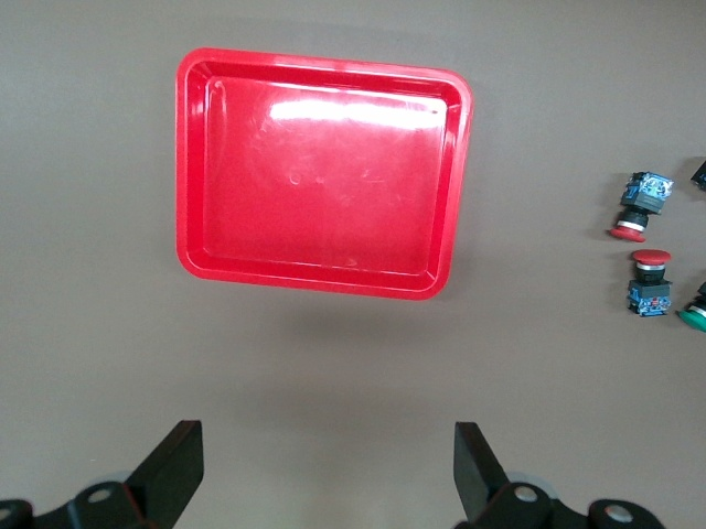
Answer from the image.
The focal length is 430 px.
How far into the scene is point x=160, y=84, counting from the camera in millimeters?
499
Is point x=405, y=89 more in the foreground than point x=471, y=479? Reply YES or NO.
NO
Does point x=194, y=258 sit beyond the 710 mm mark from the camera? Reply YES or NO.
NO
Let me know the depth of point x=236, y=246. Use millimeters.
541
what depth is point x=256, y=128 at
Use millimeters.
507
Looking at this photo, what's the depth of point x=606, y=83 in millimeters?
486
